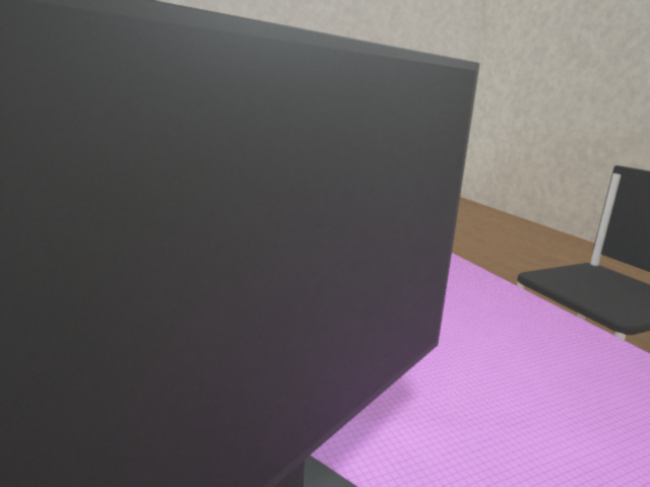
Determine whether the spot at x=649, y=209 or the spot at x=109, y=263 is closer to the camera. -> the spot at x=109, y=263
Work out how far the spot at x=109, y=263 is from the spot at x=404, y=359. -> roughly 404 mm
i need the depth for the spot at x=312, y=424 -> roughly 424 mm
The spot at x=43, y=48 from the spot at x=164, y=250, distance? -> roughly 110 mm
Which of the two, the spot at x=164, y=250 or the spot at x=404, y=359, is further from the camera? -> the spot at x=404, y=359
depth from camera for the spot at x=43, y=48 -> roughly 187 mm
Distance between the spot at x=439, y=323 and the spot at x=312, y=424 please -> roughly 262 mm
